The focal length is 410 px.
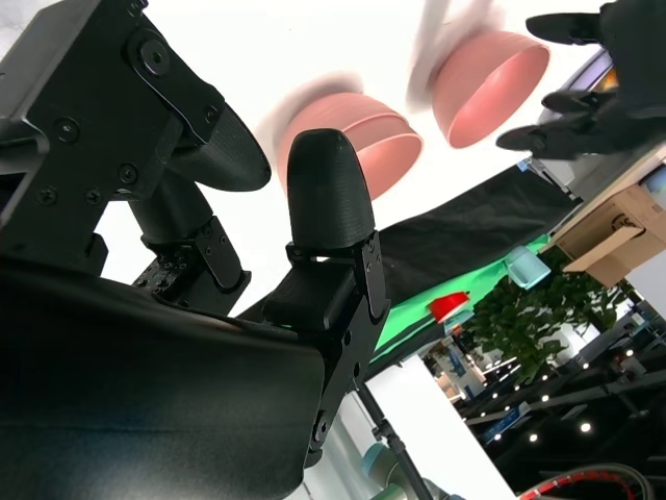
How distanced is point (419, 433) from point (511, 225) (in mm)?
1375

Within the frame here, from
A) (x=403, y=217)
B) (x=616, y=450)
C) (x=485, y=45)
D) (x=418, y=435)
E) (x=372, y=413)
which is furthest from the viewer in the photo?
(x=616, y=450)

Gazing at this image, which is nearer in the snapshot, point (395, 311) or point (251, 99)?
point (251, 99)

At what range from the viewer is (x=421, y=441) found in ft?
6.45

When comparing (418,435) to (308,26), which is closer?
(308,26)

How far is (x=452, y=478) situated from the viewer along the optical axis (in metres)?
1.87

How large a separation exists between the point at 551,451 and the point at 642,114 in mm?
6247

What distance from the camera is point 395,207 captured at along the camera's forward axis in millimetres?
626

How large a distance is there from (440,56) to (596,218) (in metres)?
1.78

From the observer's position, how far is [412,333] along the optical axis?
114.6 centimetres

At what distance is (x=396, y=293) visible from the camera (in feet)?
2.96

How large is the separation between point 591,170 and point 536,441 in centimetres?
488.6

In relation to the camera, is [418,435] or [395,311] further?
[418,435]

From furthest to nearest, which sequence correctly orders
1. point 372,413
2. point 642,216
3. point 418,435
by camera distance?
point 418,435 → point 642,216 → point 372,413

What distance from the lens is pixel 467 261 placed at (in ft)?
3.06

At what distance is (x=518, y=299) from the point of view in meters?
3.64

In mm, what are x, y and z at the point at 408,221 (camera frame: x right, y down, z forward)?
(169, -73, 957)

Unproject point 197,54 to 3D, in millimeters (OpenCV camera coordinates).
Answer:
(-80, -115, 236)

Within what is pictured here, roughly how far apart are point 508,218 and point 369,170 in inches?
27.91

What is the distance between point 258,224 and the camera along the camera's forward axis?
0.43 metres

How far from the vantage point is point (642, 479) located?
13.338 ft

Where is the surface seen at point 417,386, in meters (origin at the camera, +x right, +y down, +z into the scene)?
(0.410, 0.670, 2.048)

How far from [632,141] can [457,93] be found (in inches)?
5.89
